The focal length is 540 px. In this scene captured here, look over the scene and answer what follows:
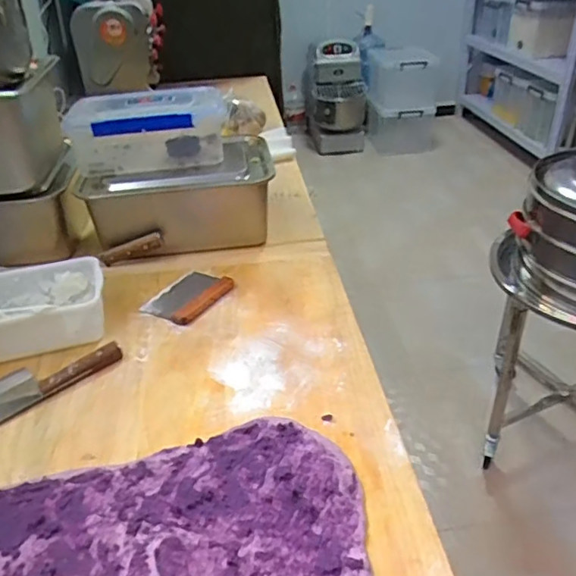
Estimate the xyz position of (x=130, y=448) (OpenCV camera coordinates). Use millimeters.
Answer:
(-203, 207, 696)

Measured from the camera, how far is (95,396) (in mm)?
781

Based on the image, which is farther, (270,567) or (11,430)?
(11,430)

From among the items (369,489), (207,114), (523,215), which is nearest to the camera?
(369,489)

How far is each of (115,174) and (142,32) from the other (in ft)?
3.76

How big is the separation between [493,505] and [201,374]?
3.658 feet

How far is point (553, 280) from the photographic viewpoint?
1.36m

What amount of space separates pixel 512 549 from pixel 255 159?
119.5 cm

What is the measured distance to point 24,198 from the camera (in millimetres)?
1029

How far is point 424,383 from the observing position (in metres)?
1.92

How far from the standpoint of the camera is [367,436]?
70.1 centimetres

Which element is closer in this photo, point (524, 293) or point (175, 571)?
point (175, 571)

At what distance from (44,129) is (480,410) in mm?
1635

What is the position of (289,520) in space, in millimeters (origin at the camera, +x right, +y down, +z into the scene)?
(2, 258, 599)

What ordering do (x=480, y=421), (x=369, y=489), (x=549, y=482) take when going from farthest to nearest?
(x=480, y=421)
(x=549, y=482)
(x=369, y=489)

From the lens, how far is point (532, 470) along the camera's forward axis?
1.63 metres

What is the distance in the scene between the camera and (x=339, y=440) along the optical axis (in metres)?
0.69

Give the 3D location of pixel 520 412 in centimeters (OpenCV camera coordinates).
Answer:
(71.9, 38.6, 167.3)

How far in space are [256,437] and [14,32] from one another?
0.82 meters

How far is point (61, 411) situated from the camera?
30.04 inches

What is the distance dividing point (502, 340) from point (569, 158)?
29.26 inches

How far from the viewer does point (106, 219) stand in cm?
106.8

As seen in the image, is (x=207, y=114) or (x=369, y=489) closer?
(x=369, y=489)
